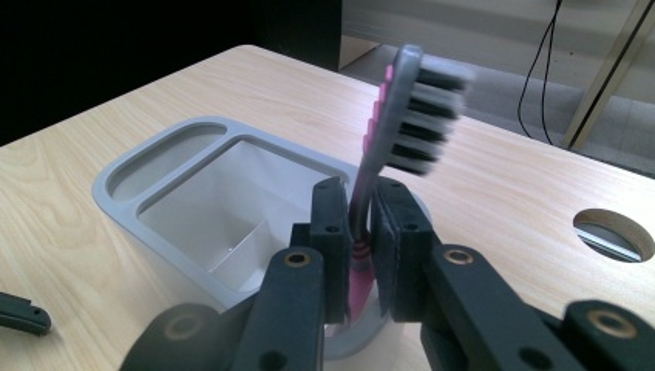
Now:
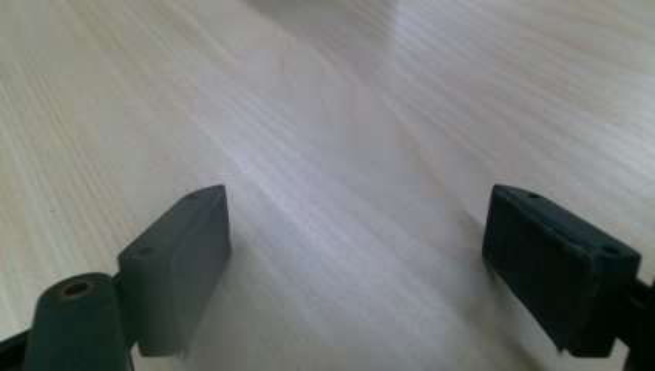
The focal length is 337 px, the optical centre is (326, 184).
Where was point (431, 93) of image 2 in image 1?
out of view
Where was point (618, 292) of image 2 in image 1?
on the gripper
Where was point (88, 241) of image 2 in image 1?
out of view
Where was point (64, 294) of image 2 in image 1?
on the gripper
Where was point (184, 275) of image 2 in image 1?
on the gripper
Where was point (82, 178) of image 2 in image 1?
out of view
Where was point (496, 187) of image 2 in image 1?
on the gripper
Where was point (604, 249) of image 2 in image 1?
on the gripper
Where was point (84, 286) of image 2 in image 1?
on the gripper
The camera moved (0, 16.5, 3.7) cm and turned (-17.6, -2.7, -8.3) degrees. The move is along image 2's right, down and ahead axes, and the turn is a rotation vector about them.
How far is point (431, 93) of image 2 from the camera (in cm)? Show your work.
Match in image 1: out of view, so can't triangulate
Estimated depth ≈ 13.5 cm
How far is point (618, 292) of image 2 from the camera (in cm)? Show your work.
Match in image 1: it moves with the camera, so can't triangulate
Estimated depth ≈ 5.9 cm
